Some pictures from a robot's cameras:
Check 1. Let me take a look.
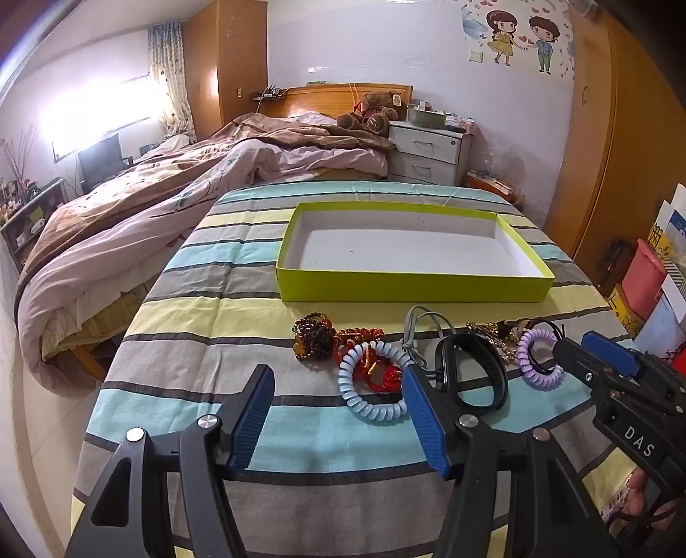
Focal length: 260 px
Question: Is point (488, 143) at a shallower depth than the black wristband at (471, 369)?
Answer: No

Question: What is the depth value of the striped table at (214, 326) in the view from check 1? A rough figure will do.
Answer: 20cm

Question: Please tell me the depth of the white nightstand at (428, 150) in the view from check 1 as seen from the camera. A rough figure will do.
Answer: 113cm

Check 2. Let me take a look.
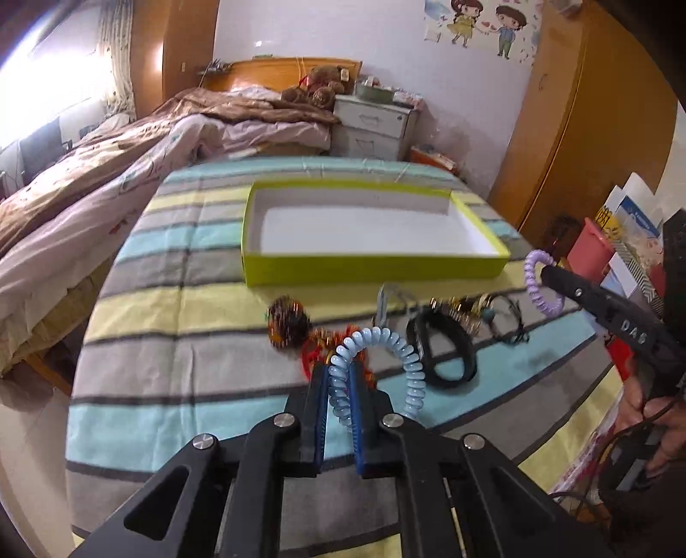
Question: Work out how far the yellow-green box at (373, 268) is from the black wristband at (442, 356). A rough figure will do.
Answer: 9cm

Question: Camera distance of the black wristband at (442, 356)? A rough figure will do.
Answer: 19cm

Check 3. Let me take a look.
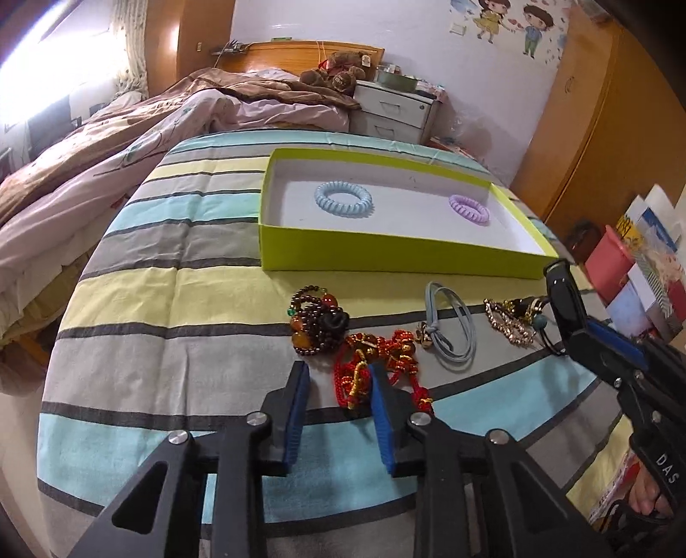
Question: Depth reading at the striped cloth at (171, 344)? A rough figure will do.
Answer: 12cm

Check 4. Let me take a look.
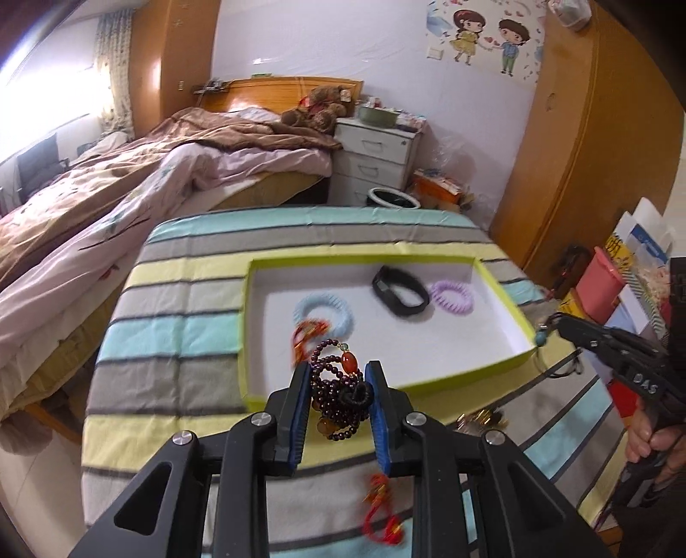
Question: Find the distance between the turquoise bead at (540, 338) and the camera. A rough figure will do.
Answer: 17cm

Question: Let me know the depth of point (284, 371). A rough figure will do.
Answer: 20cm

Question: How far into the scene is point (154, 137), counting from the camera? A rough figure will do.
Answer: 128cm

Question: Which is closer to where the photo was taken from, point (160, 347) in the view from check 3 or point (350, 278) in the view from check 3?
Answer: Point (160, 347) in the view from check 3

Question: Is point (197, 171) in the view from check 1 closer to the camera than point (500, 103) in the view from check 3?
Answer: Yes

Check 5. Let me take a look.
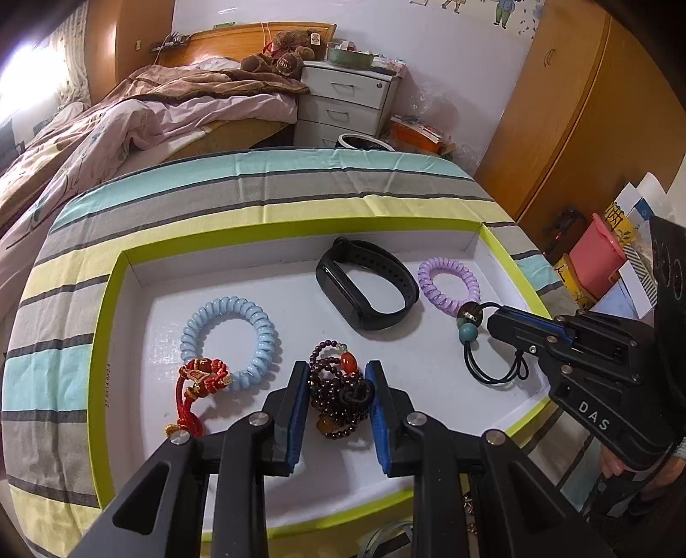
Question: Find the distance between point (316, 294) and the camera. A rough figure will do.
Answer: 16cm

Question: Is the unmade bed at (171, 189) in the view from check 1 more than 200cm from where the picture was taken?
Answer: No

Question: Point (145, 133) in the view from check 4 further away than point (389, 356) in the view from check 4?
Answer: Yes

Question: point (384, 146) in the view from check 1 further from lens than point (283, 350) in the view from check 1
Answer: Yes

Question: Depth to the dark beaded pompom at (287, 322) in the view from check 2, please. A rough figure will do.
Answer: 18cm

